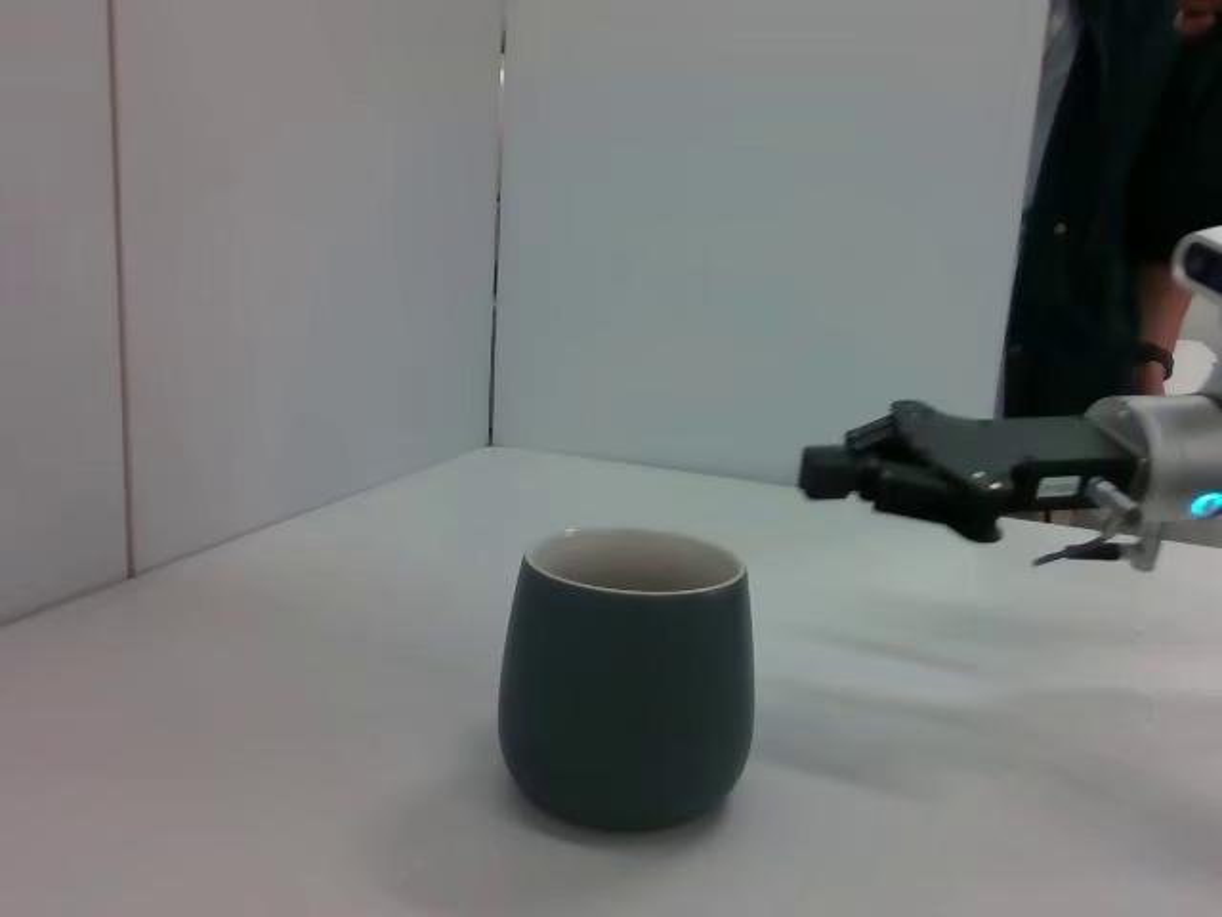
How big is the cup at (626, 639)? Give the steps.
Actual span ≈ 11.5 cm
Edges: (626, 528), (626, 831)
Span in the image = 831 − 528 = 303 px
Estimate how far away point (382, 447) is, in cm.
83.9
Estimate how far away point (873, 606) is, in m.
0.649
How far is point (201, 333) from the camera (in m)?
0.640
